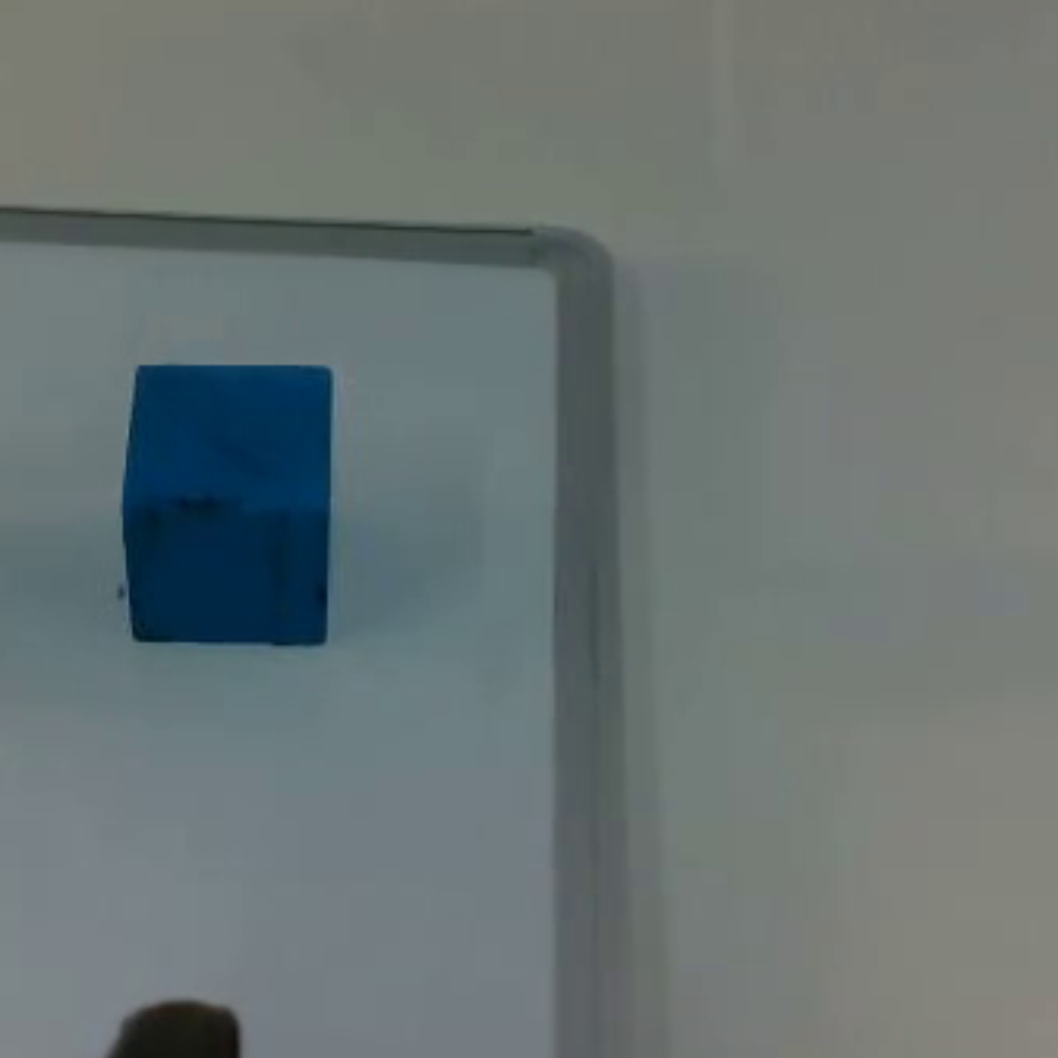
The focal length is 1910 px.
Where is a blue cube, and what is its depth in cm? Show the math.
Pixel: (234, 505)
Endpoints: (228, 366), (228, 640)
Apparent size = 640 - 366 = 274 px
True size ≈ 6.7 cm
Depth = focal length * true size / apparent size = 1910 * 6.7 / 274 = 46.7 cm
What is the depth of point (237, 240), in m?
0.582
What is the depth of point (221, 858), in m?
0.434
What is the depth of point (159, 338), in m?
0.553
